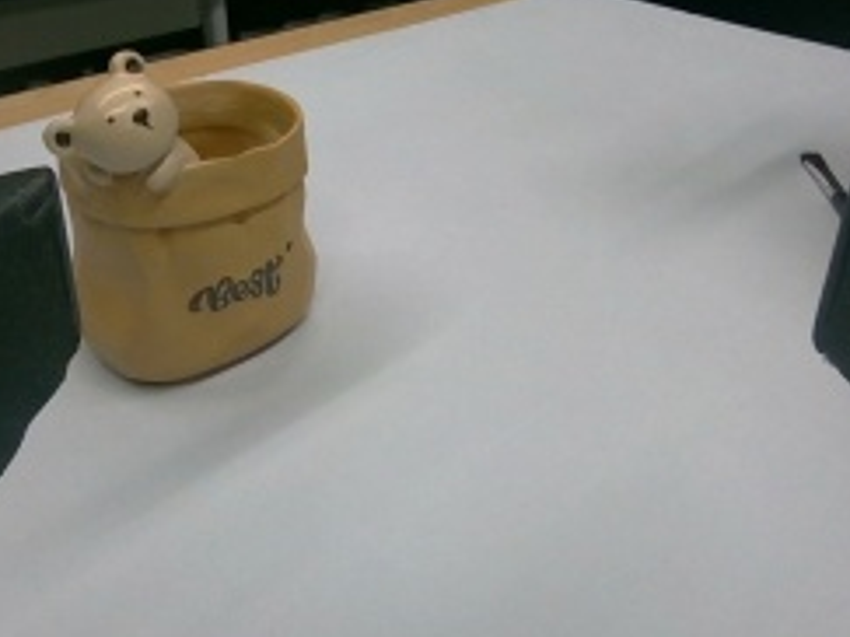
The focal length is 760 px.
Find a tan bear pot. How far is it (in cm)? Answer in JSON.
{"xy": [194, 257], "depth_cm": 23.0}
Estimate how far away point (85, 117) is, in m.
0.200
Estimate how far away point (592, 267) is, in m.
0.319
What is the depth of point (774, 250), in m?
0.333
